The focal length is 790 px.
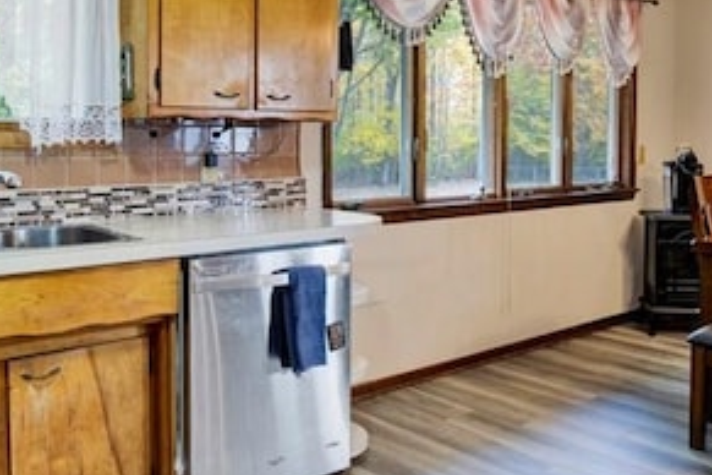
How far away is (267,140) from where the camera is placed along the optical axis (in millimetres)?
3383

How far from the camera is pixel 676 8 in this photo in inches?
214

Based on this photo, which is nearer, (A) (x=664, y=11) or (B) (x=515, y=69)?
(B) (x=515, y=69)

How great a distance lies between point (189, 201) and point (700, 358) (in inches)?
83.6

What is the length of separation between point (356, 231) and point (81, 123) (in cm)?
105

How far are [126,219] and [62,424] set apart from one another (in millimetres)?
829

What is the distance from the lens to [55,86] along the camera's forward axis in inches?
108

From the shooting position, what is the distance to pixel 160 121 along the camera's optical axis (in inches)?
121

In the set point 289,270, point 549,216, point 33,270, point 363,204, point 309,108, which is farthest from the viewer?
point 549,216

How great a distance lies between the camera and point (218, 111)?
2.89 meters

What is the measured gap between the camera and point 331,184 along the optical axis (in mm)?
3641

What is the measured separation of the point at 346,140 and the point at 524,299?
1558mm

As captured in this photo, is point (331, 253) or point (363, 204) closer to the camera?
point (331, 253)

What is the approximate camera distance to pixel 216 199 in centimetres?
326

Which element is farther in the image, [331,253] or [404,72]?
[404,72]

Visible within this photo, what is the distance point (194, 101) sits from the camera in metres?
2.82

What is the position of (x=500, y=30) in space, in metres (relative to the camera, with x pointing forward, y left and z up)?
(4.12, -0.77, 1.10)

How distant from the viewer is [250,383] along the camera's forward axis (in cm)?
268

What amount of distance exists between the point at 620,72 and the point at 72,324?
3810mm

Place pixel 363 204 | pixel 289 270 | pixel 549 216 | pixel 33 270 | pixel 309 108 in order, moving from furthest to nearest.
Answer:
1. pixel 549 216
2. pixel 363 204
3. pixel 309 108
4. pixel 289 270
5. pixel 33 270

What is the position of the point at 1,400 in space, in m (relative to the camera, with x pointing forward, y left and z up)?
(2.29, 0.99, -0.45)

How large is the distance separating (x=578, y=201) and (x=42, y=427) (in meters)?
3.43

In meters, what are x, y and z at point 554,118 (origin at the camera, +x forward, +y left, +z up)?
(4.72, -1.19, 0.72)
